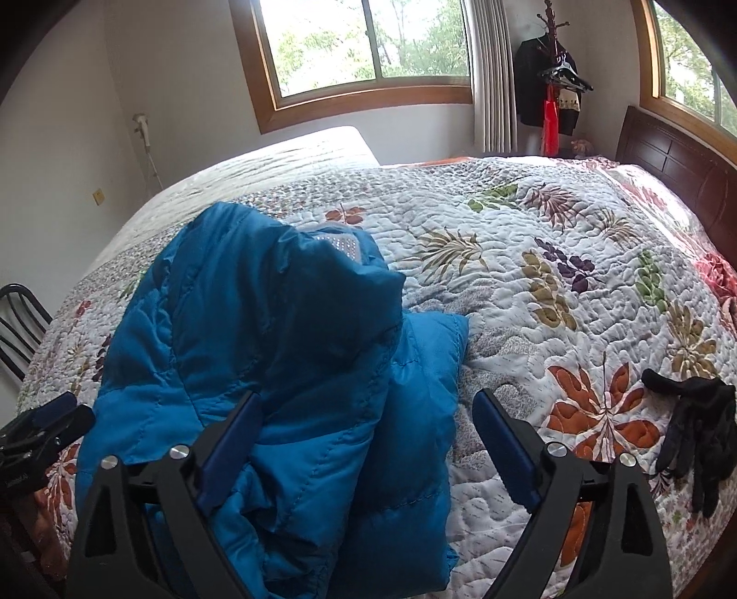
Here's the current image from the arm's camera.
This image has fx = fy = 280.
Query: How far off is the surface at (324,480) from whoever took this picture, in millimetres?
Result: That's 84mm.
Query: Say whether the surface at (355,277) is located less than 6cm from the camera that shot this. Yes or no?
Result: no
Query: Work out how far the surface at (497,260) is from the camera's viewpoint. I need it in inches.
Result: That's 10.0in.
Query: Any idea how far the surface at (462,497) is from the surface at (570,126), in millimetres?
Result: Just about 2489mm.
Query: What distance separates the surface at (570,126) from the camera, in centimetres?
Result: 138.5cm, roughly.
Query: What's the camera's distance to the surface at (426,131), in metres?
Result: 1.613m from the camera.
